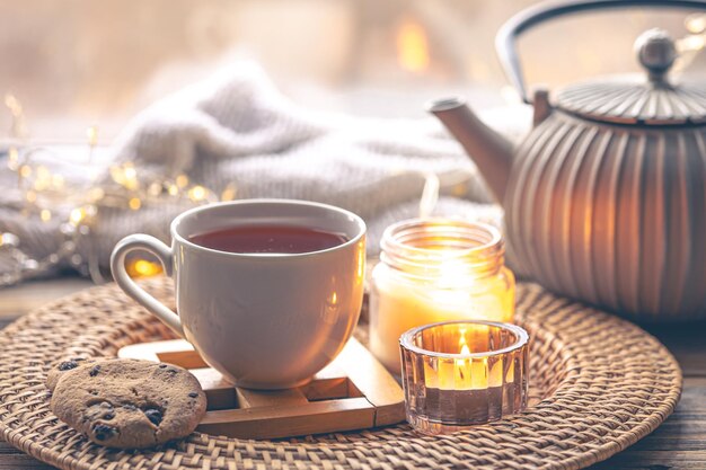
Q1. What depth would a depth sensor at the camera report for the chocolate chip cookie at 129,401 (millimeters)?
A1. 637 mm.

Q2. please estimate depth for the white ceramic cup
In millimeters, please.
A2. 648 mm.

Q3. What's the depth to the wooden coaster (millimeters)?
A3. 669 mm.

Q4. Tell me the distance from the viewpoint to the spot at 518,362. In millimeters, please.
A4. 665 mm.

